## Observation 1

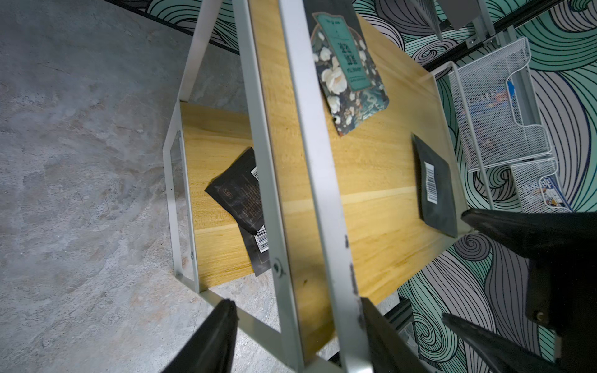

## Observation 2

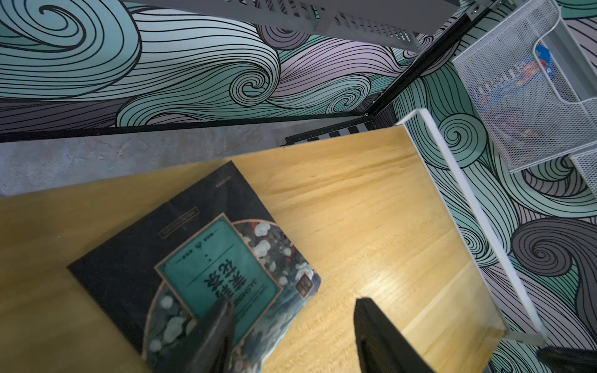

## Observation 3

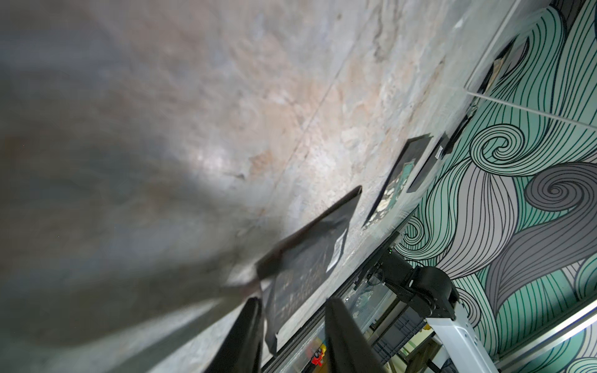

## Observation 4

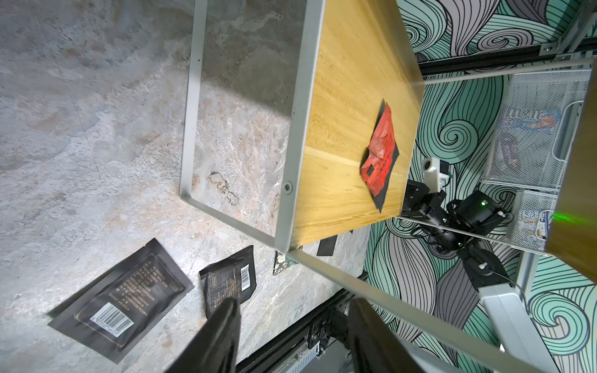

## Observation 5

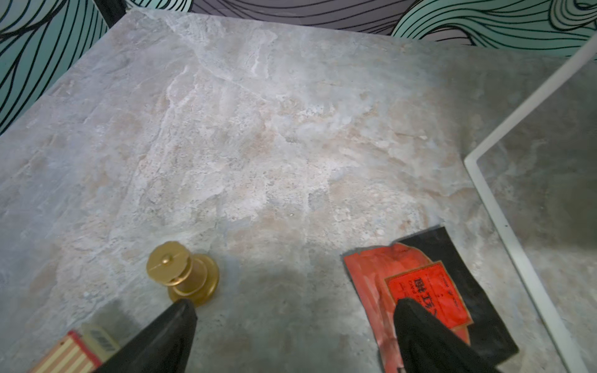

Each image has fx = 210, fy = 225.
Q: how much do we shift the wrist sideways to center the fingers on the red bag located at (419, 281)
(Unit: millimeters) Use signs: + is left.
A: -84
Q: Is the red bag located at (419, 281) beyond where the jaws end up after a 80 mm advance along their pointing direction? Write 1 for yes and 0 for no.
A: 0
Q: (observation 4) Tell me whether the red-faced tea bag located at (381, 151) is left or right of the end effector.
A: right
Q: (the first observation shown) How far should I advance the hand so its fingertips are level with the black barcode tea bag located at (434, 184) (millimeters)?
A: 129
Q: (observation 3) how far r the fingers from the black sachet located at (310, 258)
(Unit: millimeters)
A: 26
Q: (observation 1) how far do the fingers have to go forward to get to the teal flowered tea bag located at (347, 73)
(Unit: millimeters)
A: 84
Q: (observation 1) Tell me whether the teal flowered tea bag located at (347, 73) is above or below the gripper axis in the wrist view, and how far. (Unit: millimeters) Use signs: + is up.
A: 90
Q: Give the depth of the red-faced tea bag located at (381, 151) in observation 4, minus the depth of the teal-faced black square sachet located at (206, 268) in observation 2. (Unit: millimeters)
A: 106
